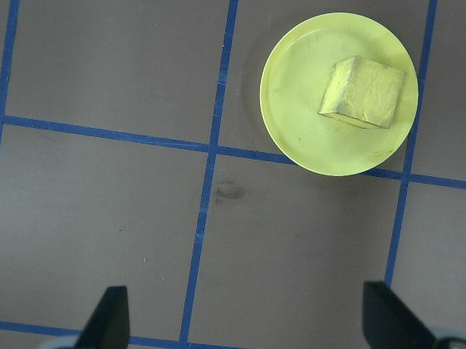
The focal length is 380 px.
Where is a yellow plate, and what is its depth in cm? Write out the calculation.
Pixel: (326, 145)
Endpoints: (282, 151), (395, 37)
Apparent size = √((395 - 282)² + (151 - 37)²) = 161 px
Real size ≈ 18.4 cm
Distance from the camera = focal length · real size / apparent size = 380 · 18.4 / 161 = 43.4 cm
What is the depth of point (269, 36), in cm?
45.0
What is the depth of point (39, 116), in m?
0.437
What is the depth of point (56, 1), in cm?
43.2
